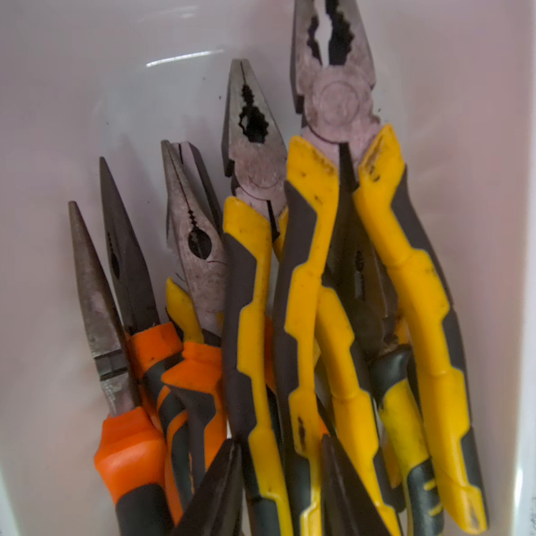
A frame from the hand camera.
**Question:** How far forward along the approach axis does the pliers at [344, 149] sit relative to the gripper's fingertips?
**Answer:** 1.2 in.

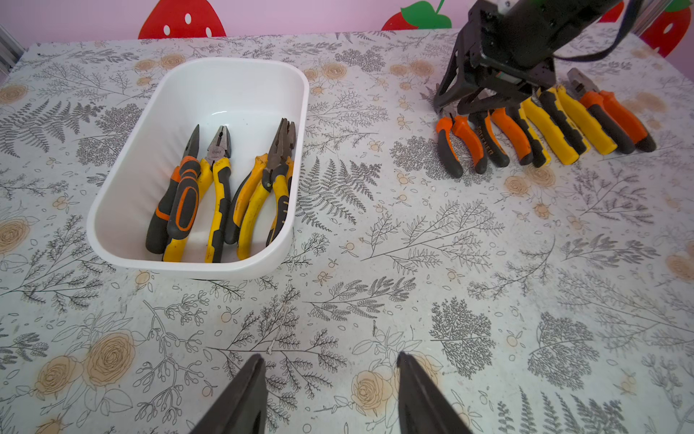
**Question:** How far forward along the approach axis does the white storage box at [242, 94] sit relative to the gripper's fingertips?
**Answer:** 10.9 in.

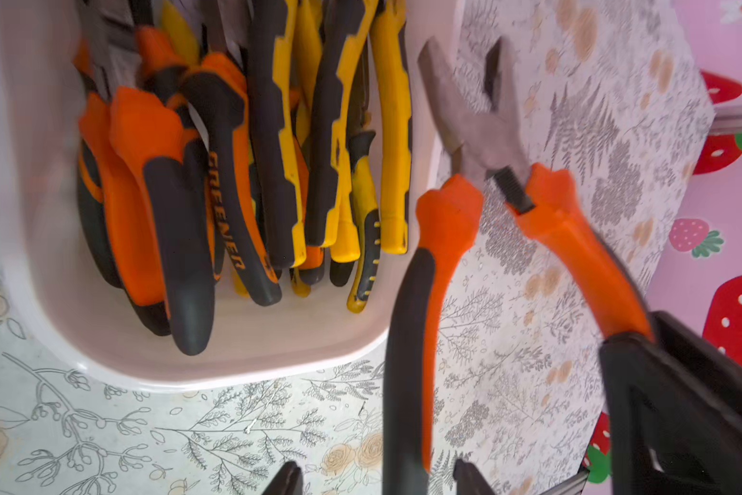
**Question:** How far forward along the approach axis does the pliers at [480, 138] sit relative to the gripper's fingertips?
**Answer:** 2.6 in.

